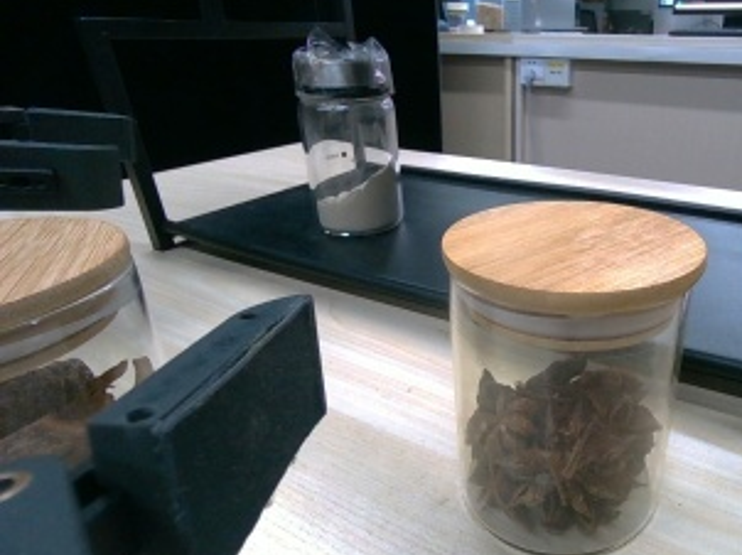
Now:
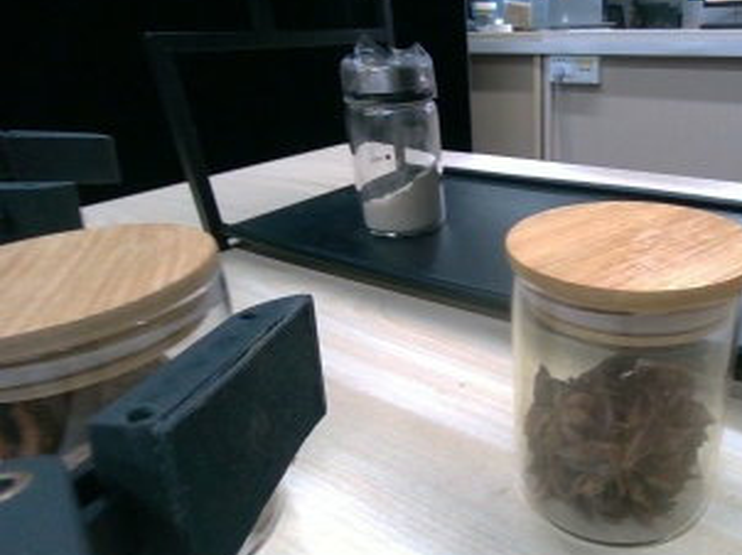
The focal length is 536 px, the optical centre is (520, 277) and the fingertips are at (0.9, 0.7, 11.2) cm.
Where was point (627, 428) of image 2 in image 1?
[568, 435]
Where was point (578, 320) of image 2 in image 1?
[513, 323]
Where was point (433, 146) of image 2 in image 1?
[390, 143]
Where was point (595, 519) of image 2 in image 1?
[538, 530]
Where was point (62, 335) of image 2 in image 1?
out of view
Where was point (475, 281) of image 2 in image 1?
[432, 283]
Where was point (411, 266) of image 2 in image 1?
[365, 267]
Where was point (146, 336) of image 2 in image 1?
[39, 338]
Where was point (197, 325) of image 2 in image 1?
[104, 326]
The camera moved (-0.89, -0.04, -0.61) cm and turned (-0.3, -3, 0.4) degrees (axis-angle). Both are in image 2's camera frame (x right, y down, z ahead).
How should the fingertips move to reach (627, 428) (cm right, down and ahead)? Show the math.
Match in image 1: (568, 435)
Lens distortion: small
Without the rotation = (568, 435) rotated by (0.3, 3, -0.4) degrees = (597, 432)
Shift in x = 597 - 627 = -30 px
Pixels from centre = 597 - 520 = 77 px
Depth = (focal length * move right - pixels from centre * move ahead) / shift = (536 * (-0.89) - 77 * (-0.61)) / (-30) = (-477.04 - (-46.97)) / (-30) = -430.07 / (-30) = 14.3 cm
Right of the camera = (x - centre x) * depth / focal length = (627 - 520) * 14.3 / 536 = 2.9 cm
Down from the camera = (y - centre y) * depth / focal length = (428 - 277) * 14.3 / 536 = 4.0 cm
Offset = (right, down, depth) - fingertips = (2.9, 4.0, 14.3) - (0.9, 0.7, 11.2) = (2.0, 3.3, 3.1) cm
Is that point where the fingertips would close? no
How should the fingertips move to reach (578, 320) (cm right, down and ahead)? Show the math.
Match in image 1: (513, 323)
Lens distortion: small
Without the rotation = (513, 323) rotated by (0.3, 3, -0.4) degrees = (541, 320)
Shift in x = 541 - 578 = -37 px
Pixels from centre = 541 - 520 = 21 px
Depth = (focal length * move right - pixels from centre * move ahead) / shift = (536 * (-0.89) - 21 * (-0.61)) / (-37) = (-477.04 - (-12.81)) / (-37) = -464.23 / (-37) = 12.5 cm
Right of the camera = (x - centre x) * depth / focal length = (578 - 520) * 12.5 / 536 = 1.4 cm
Down from the camera = (y - centre y) * depth / focal length = (320 - 277) * 12.5 / 536 = 1.0 cm
Offset = (right, down, depth) - fingertips = (1.4, 1.0, 12.5) - (0.9, 0.7, 11.2) = (0.5, 0.3, 1.3) cm
Is that point where the fingertips would close? maybe
